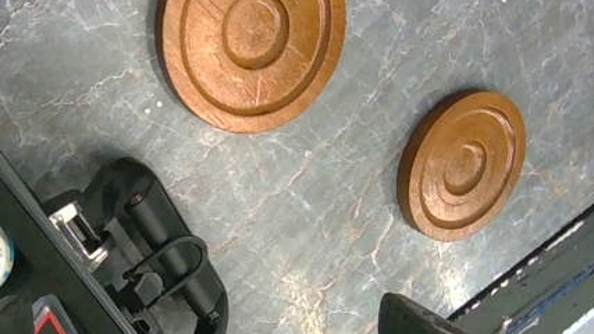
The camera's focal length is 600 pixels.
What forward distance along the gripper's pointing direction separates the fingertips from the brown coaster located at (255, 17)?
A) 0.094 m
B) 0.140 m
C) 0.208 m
C) 0.208 m
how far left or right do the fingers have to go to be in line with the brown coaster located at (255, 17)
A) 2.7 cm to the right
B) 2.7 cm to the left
A) 2.7 cm to the right
